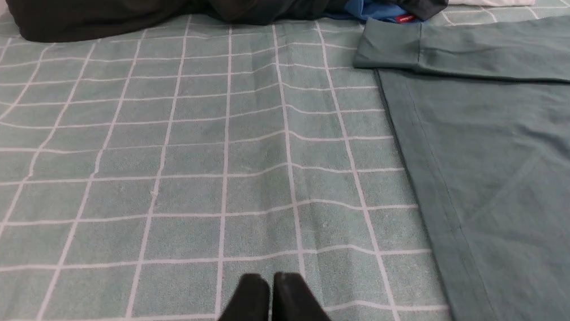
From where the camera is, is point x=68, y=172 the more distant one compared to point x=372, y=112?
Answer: No
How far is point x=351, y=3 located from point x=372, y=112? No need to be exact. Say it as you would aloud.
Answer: Nineteen centimetres
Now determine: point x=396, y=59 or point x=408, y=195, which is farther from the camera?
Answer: Point x=396, y=59
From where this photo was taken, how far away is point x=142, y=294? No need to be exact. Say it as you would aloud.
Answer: Twenty-eight centimetres
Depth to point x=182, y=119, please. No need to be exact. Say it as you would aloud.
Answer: Forty-two centimetres
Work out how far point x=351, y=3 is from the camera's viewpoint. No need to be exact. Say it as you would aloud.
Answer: Fifty-seven centimetres
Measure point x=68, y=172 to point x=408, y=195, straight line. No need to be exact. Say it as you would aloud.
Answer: Twenty-four centimetres
